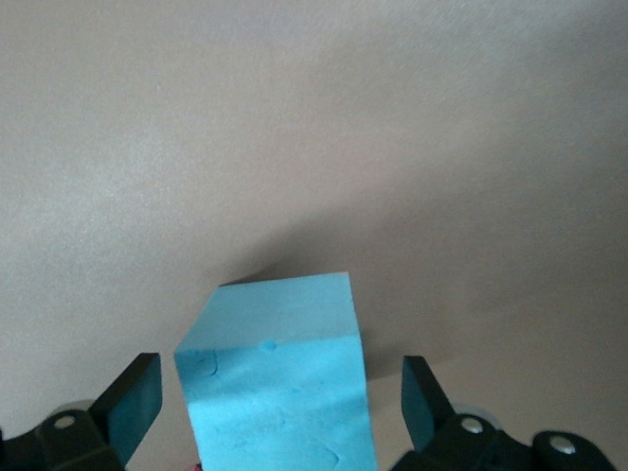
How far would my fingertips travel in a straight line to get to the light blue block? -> 1.7 in.
